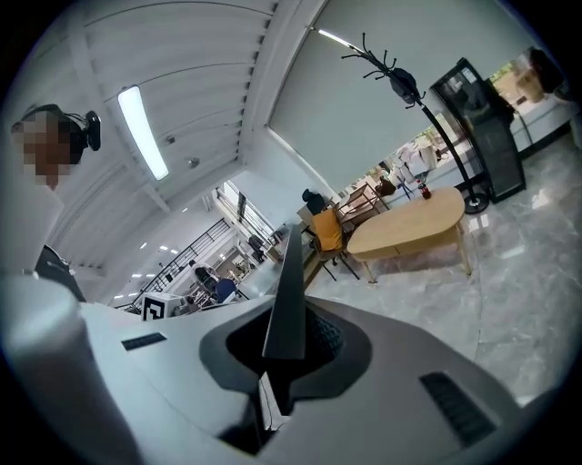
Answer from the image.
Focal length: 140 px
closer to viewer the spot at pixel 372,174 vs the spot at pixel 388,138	the spot at pixel 388,138
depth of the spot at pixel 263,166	9 feet
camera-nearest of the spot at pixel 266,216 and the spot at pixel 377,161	the spot at pixel 377,161
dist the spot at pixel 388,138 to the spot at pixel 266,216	12 feet
